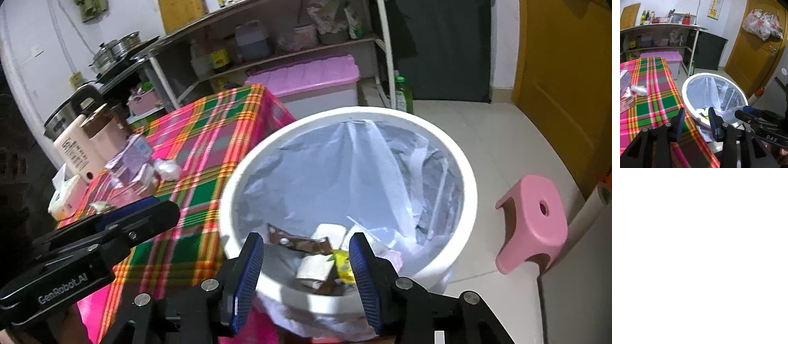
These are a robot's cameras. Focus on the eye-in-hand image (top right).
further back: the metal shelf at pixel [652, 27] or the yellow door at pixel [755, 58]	the yellow door
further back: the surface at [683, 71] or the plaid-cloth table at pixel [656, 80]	the surface at [683, 71]
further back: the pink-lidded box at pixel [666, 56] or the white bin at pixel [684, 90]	the pink-lidded box
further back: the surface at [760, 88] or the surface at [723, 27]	the surface at [723, 27]
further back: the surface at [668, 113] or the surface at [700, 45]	the surface at [700, 45]
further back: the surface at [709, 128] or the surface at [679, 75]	the surface at [679, 75]
